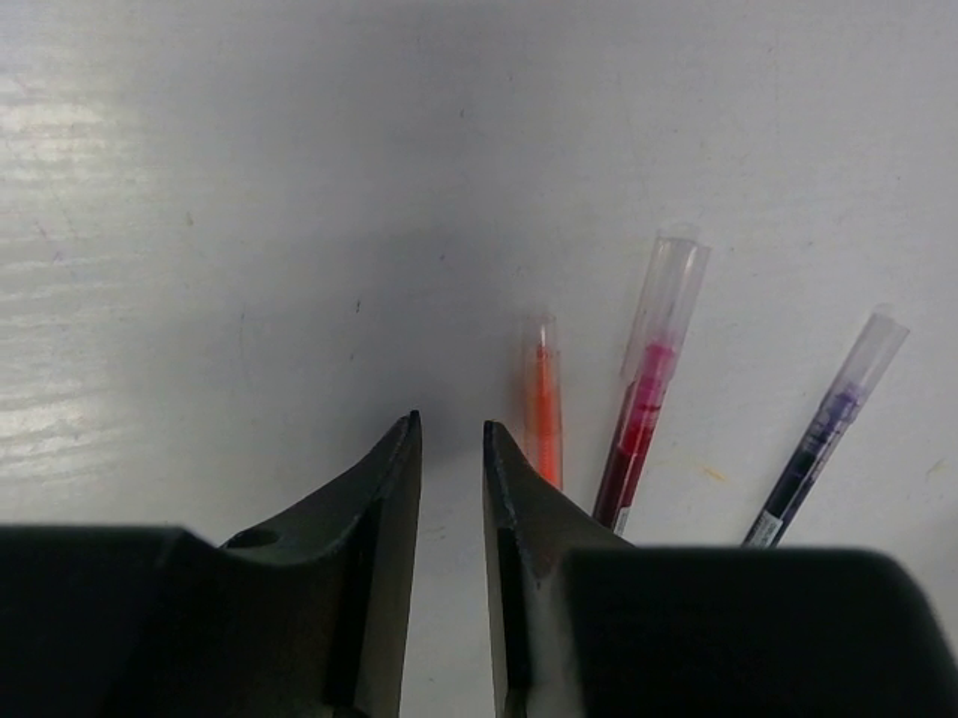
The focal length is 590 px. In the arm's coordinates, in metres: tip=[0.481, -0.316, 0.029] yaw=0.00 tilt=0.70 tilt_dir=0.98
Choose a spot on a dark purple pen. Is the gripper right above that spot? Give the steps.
Dark purple pen: pixel (816, 449)
Where the gripper would land: (441, 419)
Offset right in the picture ≈ 0.146 m
Offset up in the picture ≈ -0.035 m
Picture right, in the arm's axes = (cos(yaw), sin(yaw)) = (cos(0.00), sin(0.00)) = (1.000, 0.000)
Picture up, in the arm's axes = (-sin(yaw), cos(yaw)) = (0.000, 1.000)
Move = offset right * picture right + offset up * picture up = 0.146 * (1.000, 0.000) + (-0.035) * (0.000, 1.000) = (0.146, -0.035) m
Target = tip + move = (0.481, -0.316) + (0.146, -0.035) = (0.627, -0.351) m
Distance to move = sqrt(0.146^2 + (-0.035)^2) = 0.150 m
Lined up (within 0.02 m)? 0.150 >= 0.02, so no
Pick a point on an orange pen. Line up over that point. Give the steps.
Orange pen: pixel (544, 401)
Where the gripper would land: (441, 419)
Offset right in the picture ≈ 0.029 m
Offset up in the picture ≈ 0.002 m
Picture right, in the arm's axes = (cos(yaw), sin(yaw)) = (cos(0.00), sin(0.00)) = (1.000, 0.000)
Picture up, in the arm's axes = (-sin(yaw), cos(yaw)) = (0.000, 1.000)
Move = offset right * picture right + offset up * picture up = 0.029 * (1.000, 0.000) + 0.002 * (0.000, 1.000) = (0.029, 0.002) m
Target = tip + move = (0.481, -0.316) + (0.029, 0.002) = (0.510, -0.314) m
Distance to move = sqrt(0.029^2 + 0.002^2) = 0.029 m
Lined up already (within 0.02 m)? 0.029 >= 0.02, so no
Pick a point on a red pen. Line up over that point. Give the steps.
Red pen: pixel (642, 415)
Where the gripper would land: (441, 419)
Offset right in the picture ≈ 0.062 m
Offset up in the picture ≈ -0.006 m
Picture right, in the arm's axes = (cos(yaw), sin(yaw)) = (cos(0.00), sin(0.00)) = (1.000, 0.000)
Picture up, in the arm's axes = (-sin(yaw), cos(yaw)) = (0.000, 1.000)
Move = offset right * picture right + offset up * picture up = 0.062 * (1.000, 0.000) + (-0.006) * (0.000, 1.000) = (0.062, -0.006) m
Target = tip + move = (0.481, -0.316) + (0.062, -0.006) = (0.543, -0.322) m
Distance to move = sqrt(0.062^2 + (-0.006)^2) = 0.062 m
Lined up already (within 0.02 m)? 0.062 >= 0.02, so no
